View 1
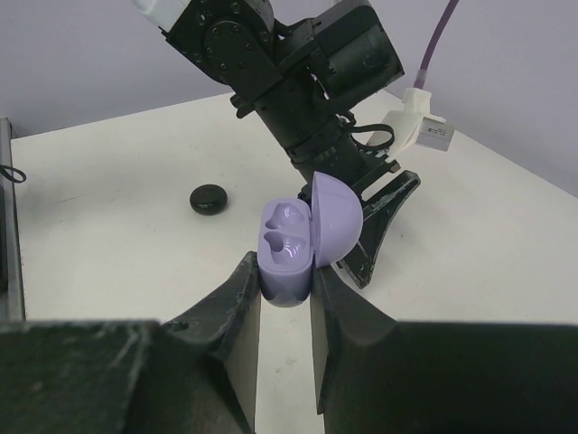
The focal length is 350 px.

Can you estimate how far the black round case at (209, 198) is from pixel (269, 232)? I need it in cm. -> 33.5 centimeters
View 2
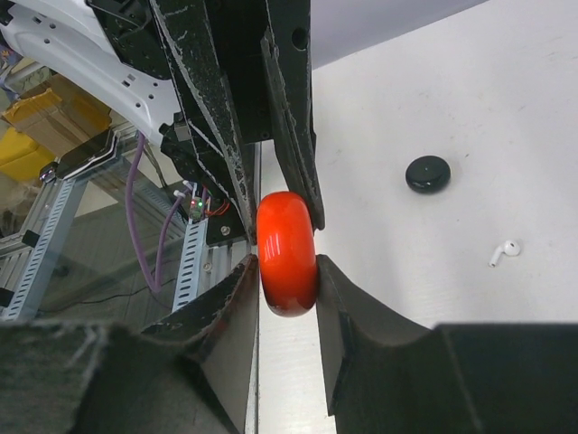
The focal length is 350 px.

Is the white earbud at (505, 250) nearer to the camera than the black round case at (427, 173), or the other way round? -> the white earbud
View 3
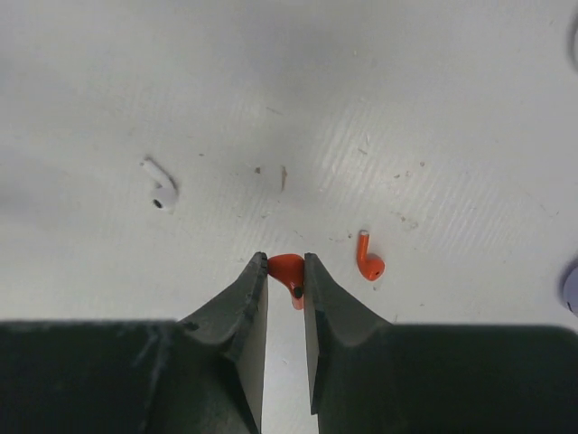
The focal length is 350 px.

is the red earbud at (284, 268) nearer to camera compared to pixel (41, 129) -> yes
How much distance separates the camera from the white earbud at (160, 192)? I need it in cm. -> 21.1 centimeters
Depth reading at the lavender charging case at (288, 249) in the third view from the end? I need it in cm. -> 13.1 centimeters
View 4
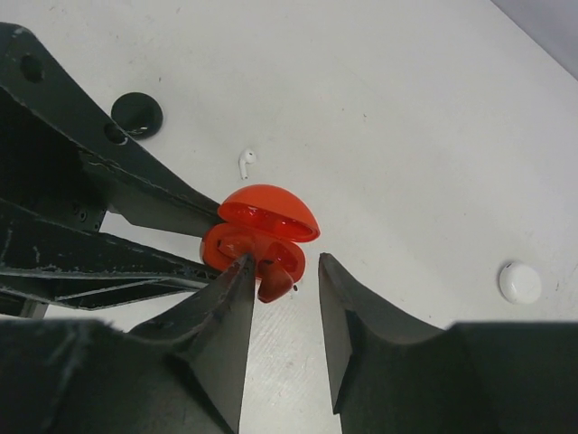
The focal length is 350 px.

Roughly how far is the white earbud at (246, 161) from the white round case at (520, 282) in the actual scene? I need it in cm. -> 34.3 centimeters
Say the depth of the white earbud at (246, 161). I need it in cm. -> 37.7 centimeters
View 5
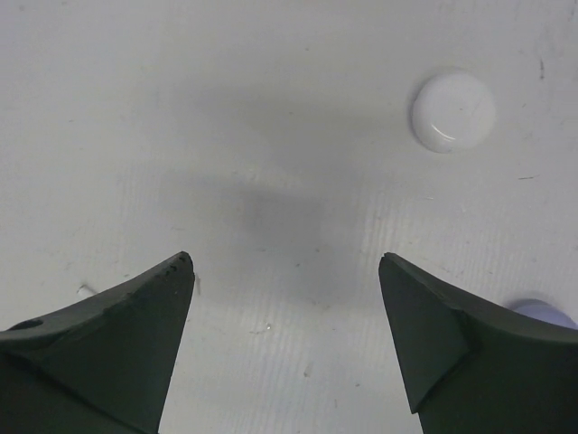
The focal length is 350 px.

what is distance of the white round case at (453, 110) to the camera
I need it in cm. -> 20.9 centimeters
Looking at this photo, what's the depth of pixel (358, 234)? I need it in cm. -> 23.6 centimeters
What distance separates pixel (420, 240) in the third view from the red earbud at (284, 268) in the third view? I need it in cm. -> 12.1 centimeters
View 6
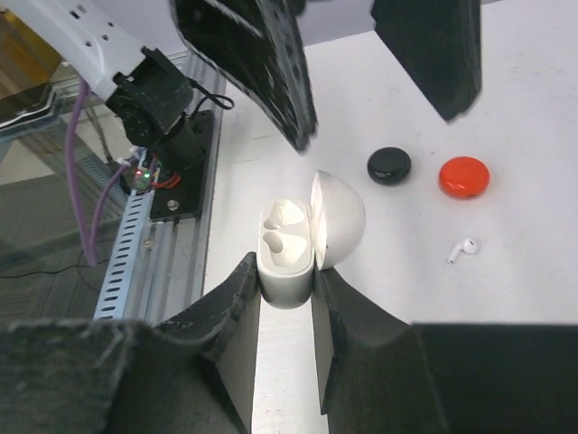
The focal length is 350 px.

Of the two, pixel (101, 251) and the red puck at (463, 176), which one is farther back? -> pixel (101, 251)
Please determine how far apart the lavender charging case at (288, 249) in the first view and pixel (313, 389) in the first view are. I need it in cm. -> 22.3 centimeters
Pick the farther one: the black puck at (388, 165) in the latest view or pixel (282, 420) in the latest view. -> the black puck at (388, 165) in the latest view
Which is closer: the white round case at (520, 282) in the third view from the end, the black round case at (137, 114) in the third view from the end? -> the black round case
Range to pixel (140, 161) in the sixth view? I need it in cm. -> 52.6 centimeters
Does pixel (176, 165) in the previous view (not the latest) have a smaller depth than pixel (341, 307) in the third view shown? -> no
